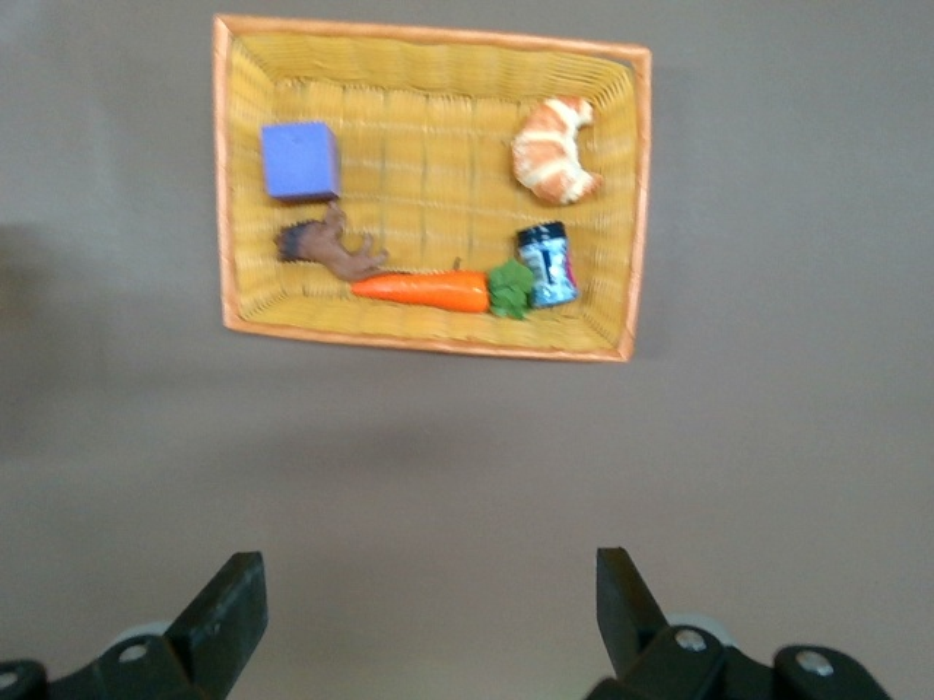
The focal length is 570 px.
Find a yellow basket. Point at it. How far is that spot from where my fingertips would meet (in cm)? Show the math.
Where the fingertips would meet: at (433, 557), depth: about 16.4 cm
Yellow basket: at (426, 105), depth: about 56.9 cm
Forward = object depth - fingertip depth = 56.9 - 16.4 = 40.5 cm
Right of the fingertips: about -3.3 cm
Down from the fingertips: about -30.9 cm
Distance = sqrt(forward^2 + right^2 + down^2) = sqrt(40.5^2 + (-3.3)^2 + (-30.9)^2) = 51.0 cm
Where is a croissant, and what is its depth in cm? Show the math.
Location: (546, 166)
Opposite edges: (547, 99), (562, 203)
Span in pixels = sqrt((562 - 547)^2 + (203 - 99)^2) = 105 px
Real span: about 9.8 cm
Distance = focal length * real span / span in pixels = 570 * 9.8 / 105 = 53.2 cm
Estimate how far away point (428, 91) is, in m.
0.564
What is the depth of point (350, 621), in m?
0.622
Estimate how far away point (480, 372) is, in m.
0.592
